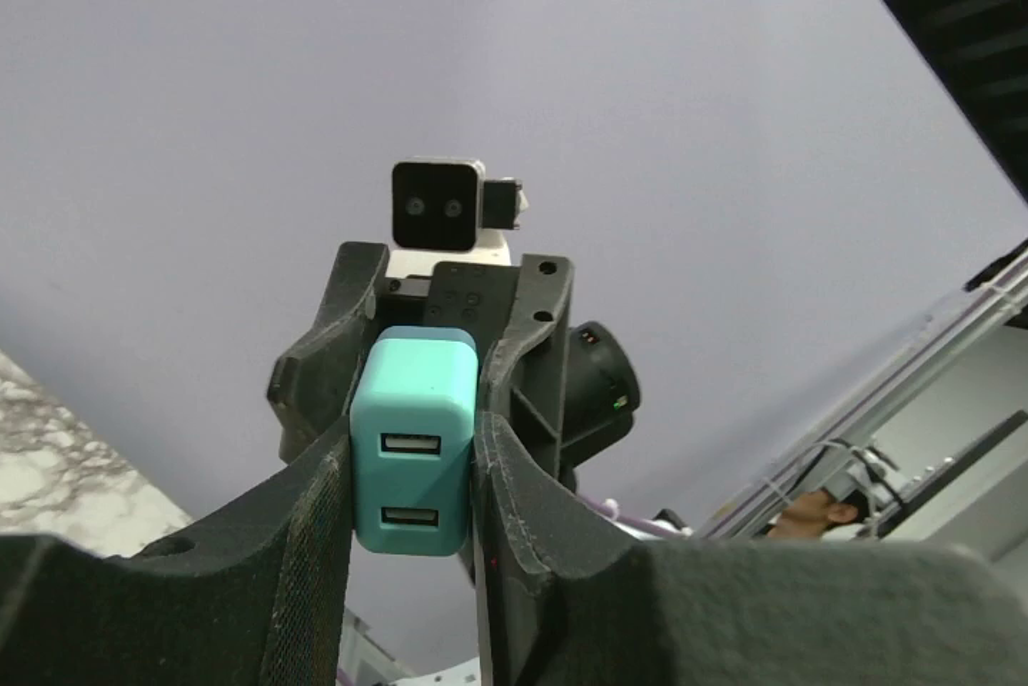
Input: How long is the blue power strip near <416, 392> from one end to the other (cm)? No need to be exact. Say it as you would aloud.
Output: Five centimetres
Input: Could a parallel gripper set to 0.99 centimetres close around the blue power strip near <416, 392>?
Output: Nope
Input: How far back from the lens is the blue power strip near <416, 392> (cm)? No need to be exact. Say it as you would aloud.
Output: Thirteen centimetres
